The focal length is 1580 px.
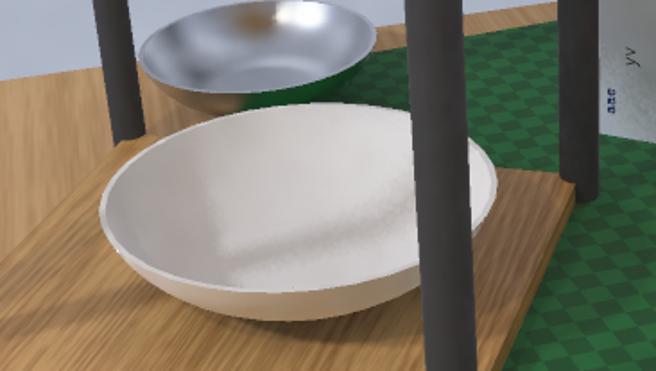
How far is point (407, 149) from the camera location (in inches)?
32.49

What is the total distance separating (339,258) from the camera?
0.781 m

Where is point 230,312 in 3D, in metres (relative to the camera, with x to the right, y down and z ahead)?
(-0.044, 0.057, 0.707)

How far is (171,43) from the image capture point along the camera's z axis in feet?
3.333

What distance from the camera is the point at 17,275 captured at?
0.797 meters

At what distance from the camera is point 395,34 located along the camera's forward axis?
3.518ft

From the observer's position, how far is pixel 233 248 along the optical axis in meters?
0.797

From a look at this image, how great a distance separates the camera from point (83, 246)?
818 mm

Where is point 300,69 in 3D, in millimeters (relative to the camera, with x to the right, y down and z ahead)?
(-18, -75, 1019)

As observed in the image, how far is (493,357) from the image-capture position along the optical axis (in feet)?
2.314

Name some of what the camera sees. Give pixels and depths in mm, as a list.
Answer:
- bowl (258, 54): 1035 mm
